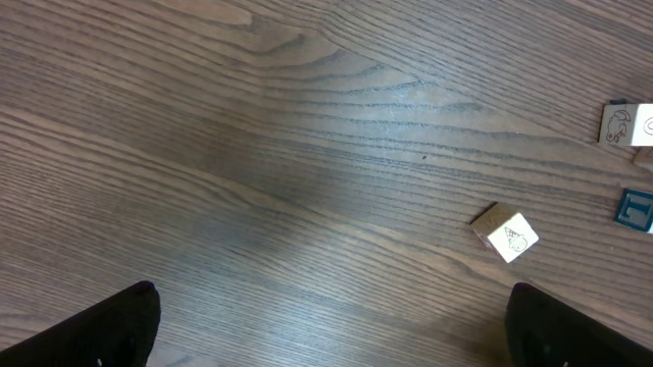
Move the end effector until it points at the pale block located at (626, 123) — how far in each direction, sideways and vertical (centimeters)? Return JSON. Positive means right and up.
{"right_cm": 22.2, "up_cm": 0.5}
Along the approach axis only, how far from the fingertips to the pale block located at (626, 123) (centimeters)? Return JSON.
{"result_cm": 16.8}
